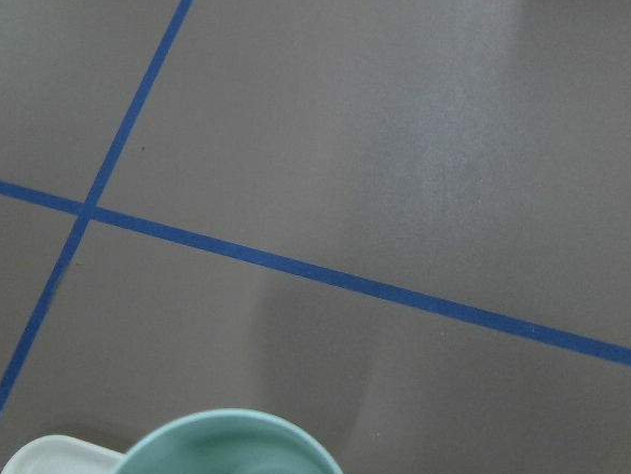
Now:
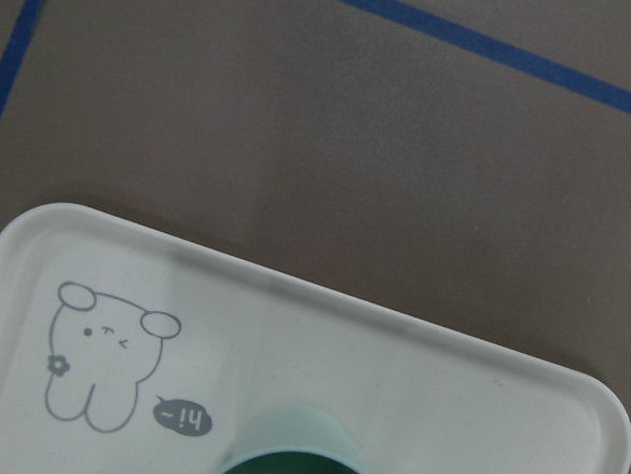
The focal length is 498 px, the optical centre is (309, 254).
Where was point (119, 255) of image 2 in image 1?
[94, 473]
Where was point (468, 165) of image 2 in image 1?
[364, 382]
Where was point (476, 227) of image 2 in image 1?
[375, 434]
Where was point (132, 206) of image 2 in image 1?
[107, 431]
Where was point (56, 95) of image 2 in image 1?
[60, 350]
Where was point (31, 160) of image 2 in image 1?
[39, 399]
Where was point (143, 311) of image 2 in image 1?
out of view
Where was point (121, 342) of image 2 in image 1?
out of view
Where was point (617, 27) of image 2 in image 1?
[471, 264]
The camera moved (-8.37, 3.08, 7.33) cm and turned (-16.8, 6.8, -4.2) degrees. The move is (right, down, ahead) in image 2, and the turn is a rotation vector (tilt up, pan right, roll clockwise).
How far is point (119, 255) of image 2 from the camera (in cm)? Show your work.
In image 1: (94, 473)
Lens distortion: small
Without the rotation = (94, 473) rotated by (16.8, -6.8, 4.2) degrees = (29, 305)
Parallax in x = 29 - 119 = -90 px
Pixels from centre = 29 - 309 = -280 px
Depth = (focal length × move right - pixels from centre × move ahead) / parallax = (498 × (-8.37) - (-280) × 7.33) / (-90) = (-4168.26 - (-2052.4)) / (-90) = -2115.86 / (-90) = 23.5 cm
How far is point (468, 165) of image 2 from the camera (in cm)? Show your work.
In image 1: (364, 382)
Lens distortion: small
Without the rotation = (364, 382) rotated by (16.8, -6.8, 4.2) degrees = (300, 234)
Parallax in x = 300 - 468 = -168 px
Pixels from centre = 300 - 309 = -9 px
Depth = (focal length × move right - pixels from centre × move ahead) / parallax = (498 × (-8.37) - (-9) × 7.33) / (-168) = (-4168.26 - (-65.97)) / (-168) = -4102.29 / (-168) = 24.4 cm
